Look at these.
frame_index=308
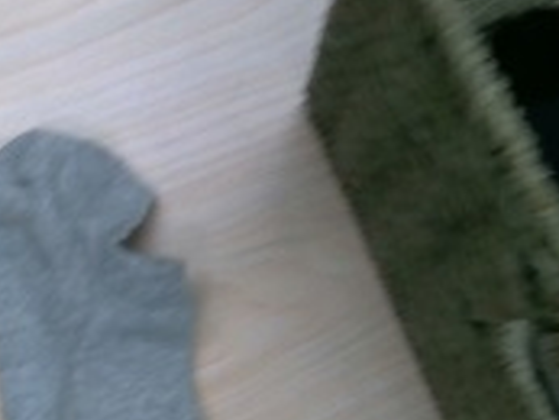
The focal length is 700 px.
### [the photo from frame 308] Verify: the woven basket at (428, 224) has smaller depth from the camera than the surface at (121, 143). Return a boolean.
true

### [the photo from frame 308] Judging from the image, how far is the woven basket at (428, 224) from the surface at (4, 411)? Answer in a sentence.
Measured in 3D, the distance from the woven basket at (428, 224) to the surface at (4, 411) is 15.2 centimetres.

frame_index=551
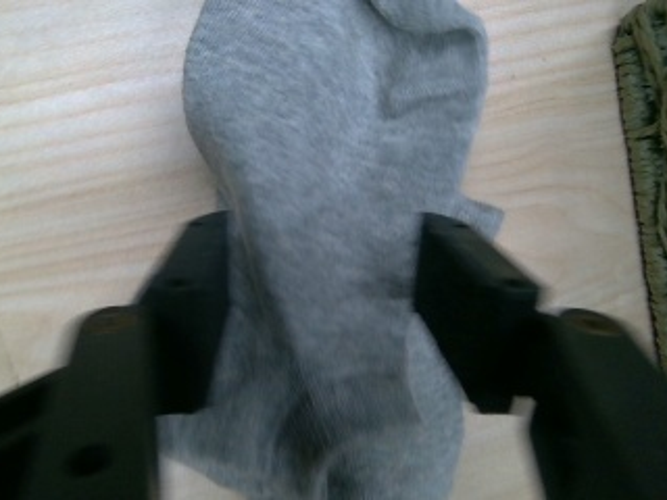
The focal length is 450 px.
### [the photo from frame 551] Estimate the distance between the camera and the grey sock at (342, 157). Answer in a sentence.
In camera coordinates, the grey sock at (342, 157) has a depth of 11.2 centimetres.

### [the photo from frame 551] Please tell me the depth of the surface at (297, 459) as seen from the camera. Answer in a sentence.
From where the picture was taken, the surface at (297, 459) is about 11.3 centimetres away.

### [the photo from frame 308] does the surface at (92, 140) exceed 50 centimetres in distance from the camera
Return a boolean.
false

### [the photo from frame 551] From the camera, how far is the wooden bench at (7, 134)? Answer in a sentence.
From the lens, the wooden bench at (7, 134) is about 11.4 centimetres away.

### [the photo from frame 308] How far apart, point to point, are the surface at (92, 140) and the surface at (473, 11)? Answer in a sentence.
From the surface at (92, 140) to the surface at (473, 11) it is 13.4 centimetres.

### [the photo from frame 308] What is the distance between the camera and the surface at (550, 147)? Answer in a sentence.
The surface at (550, 147) has a depth from the camera of 22.3 centimetres.

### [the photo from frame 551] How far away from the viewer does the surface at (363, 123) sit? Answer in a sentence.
The z-distance from the camera to the surface at (363, 123) is 11.4 centimetres.

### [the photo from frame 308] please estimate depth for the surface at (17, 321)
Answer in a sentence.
The surface at (17, 321) has a depth from the camera of 23.1 centimetres.

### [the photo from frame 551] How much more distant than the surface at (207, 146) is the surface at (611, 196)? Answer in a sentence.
The front-to-back separation from the surface at (207, 146) back to the surface at (611, 196) is 5.0 centimetres.

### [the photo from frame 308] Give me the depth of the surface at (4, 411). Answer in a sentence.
The surface at (4, 411) lies at roughly 22.7 centimetres from the camera.

